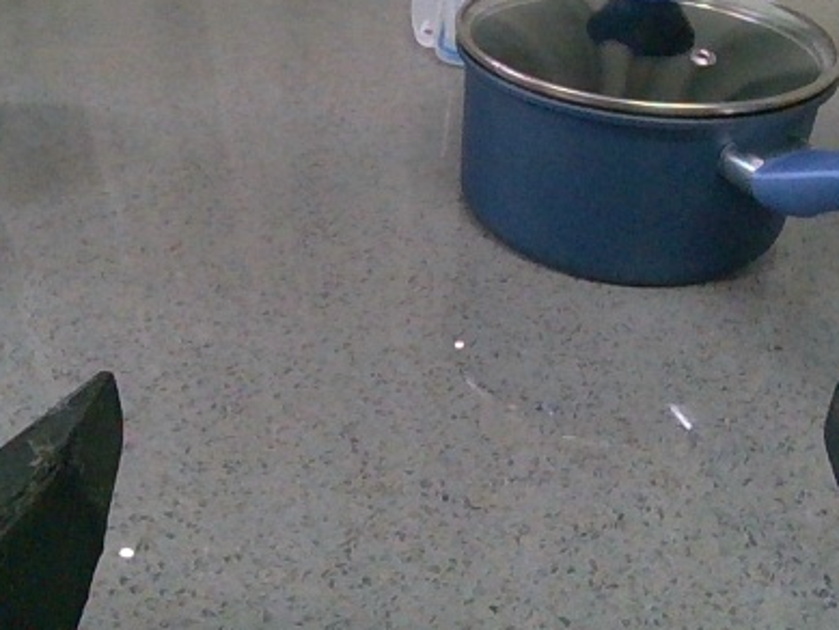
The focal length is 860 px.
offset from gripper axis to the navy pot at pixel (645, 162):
Right: 9 cm, down: 9 cm.
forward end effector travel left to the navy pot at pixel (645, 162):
23 cm.
